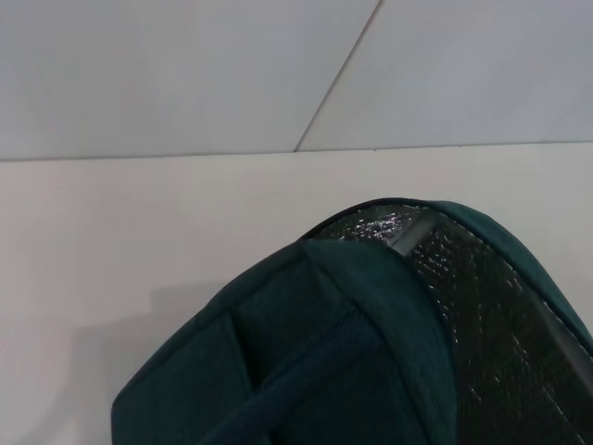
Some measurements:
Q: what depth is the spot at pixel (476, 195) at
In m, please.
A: around 0.628 m
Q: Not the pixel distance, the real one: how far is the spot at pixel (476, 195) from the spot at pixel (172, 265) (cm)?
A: around 37.3 cm
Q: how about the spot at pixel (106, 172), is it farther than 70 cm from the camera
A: no
